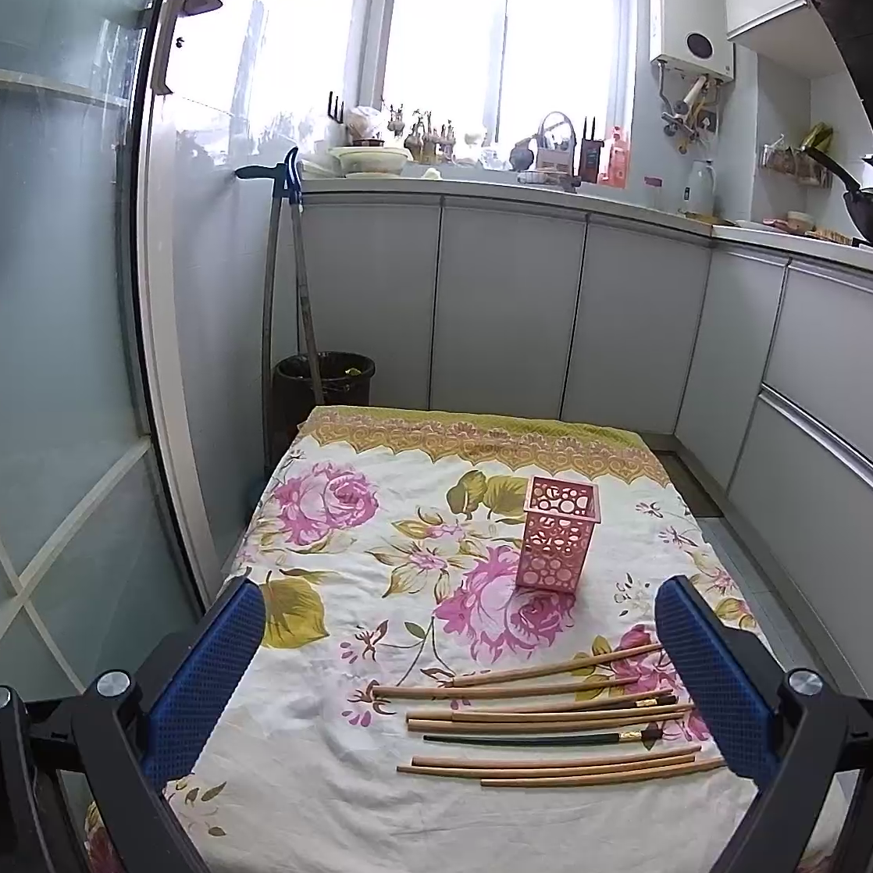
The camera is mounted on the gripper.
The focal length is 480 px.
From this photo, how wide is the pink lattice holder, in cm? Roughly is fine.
About 7 centimetres, judging by the image.
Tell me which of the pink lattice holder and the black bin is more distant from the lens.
The black bin is deeper.
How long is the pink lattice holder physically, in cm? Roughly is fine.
Maybe 12 centimetres.
